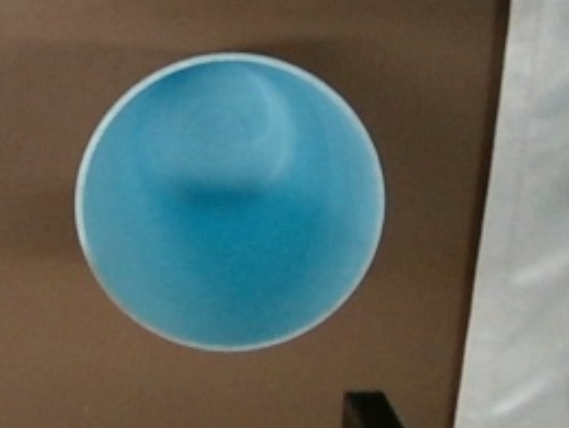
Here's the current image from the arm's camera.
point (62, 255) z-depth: 30 centimetres.
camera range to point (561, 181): 31 centimetres.
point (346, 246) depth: 23 centimetres.
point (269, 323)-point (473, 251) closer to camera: Point (269, 323).
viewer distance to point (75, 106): 28 centimetres.
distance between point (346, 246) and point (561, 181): 11 centimetres.
